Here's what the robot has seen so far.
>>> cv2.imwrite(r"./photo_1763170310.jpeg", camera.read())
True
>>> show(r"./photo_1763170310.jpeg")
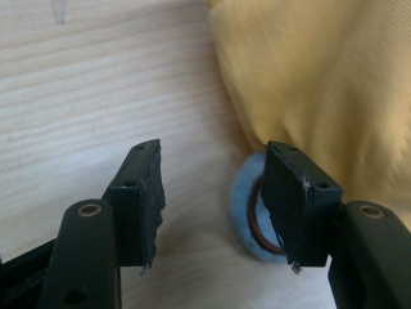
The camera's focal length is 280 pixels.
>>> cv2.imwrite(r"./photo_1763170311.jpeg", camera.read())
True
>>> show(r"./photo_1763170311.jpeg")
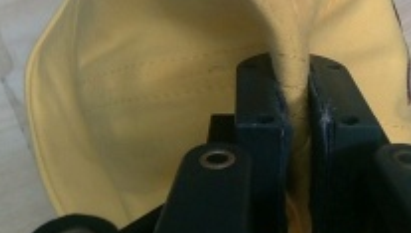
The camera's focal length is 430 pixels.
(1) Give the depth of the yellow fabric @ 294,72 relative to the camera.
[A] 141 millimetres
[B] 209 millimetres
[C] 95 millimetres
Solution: C
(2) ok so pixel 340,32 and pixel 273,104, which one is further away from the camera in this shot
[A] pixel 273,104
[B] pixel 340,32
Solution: B
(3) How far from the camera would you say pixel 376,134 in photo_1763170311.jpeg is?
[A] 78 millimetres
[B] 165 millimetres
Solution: A
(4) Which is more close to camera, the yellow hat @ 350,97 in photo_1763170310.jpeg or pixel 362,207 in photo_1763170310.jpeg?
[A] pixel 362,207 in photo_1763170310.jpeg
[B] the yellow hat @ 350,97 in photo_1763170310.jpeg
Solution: A
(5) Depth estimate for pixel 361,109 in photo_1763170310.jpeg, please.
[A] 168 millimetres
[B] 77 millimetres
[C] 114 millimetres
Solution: C
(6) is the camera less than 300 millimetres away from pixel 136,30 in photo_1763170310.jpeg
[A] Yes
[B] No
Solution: A
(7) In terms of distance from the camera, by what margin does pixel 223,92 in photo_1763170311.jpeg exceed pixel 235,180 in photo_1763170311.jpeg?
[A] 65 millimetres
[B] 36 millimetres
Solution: A
